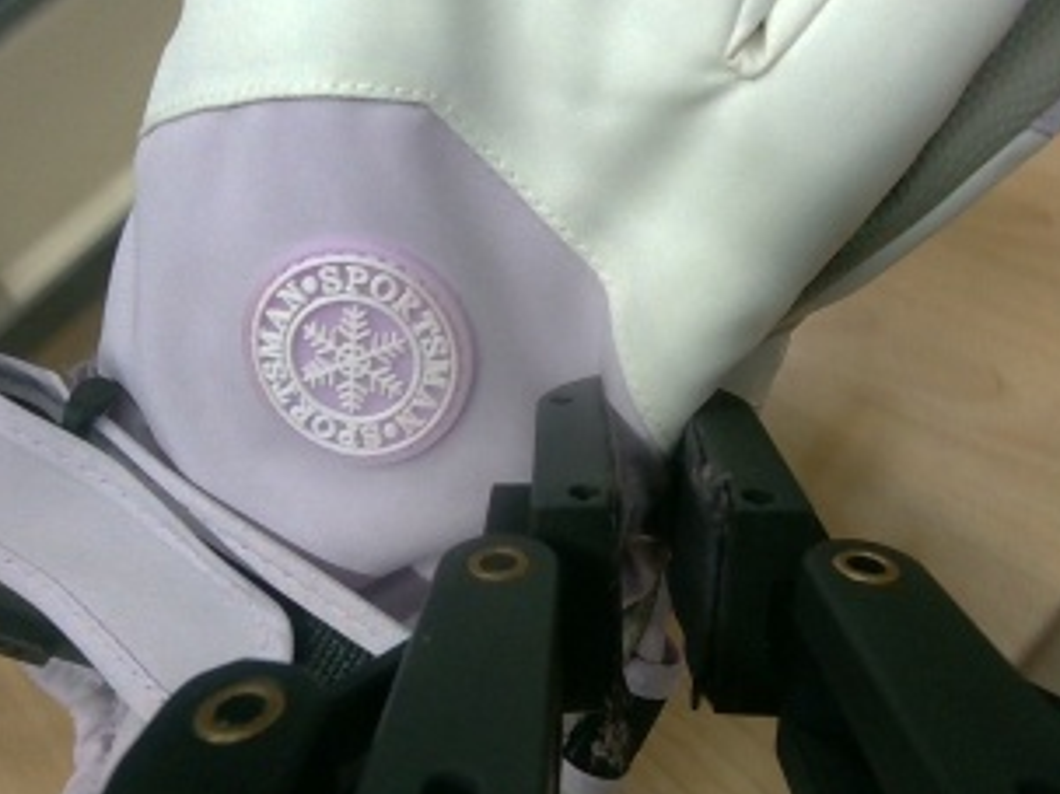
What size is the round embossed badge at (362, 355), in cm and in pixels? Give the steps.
True span ≈ 2.8 cm
Edges: (253, 355), (467, 355)
Span in the image = 467 − 253 = 214 px
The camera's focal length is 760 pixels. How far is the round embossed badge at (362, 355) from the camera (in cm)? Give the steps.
Distance from the camera = focal length × true span / span in the image = 760 × 2.8 / 214 = 9.9 cm
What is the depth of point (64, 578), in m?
0.122
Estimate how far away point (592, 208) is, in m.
0.090
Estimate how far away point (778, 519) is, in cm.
7.7
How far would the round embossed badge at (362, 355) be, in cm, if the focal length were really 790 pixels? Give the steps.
Distance from the camera = focal length × true span / span in the image = 790 × 2.8 / 214 = 10.3 cm
